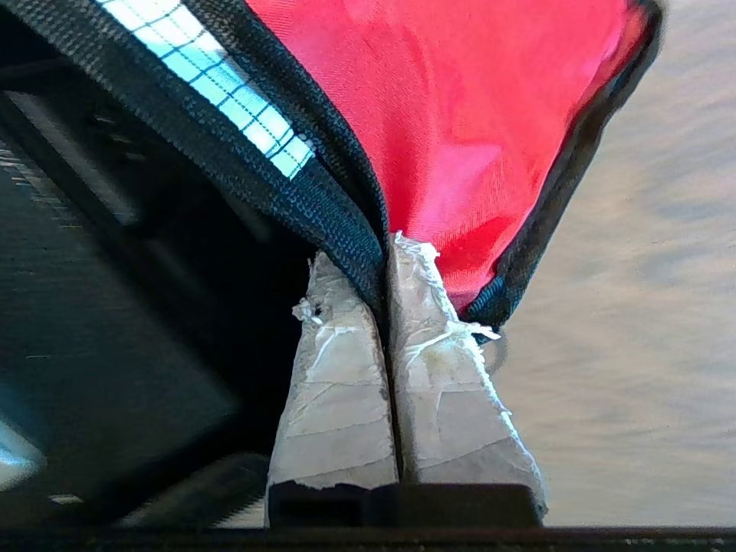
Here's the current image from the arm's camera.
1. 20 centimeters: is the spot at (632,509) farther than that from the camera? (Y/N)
Y.
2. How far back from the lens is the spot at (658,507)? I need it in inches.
Roughly 15.2 inches.
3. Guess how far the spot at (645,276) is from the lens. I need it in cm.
Around 29.1 centimeters.
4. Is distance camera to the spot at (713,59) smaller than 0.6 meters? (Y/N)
Y.
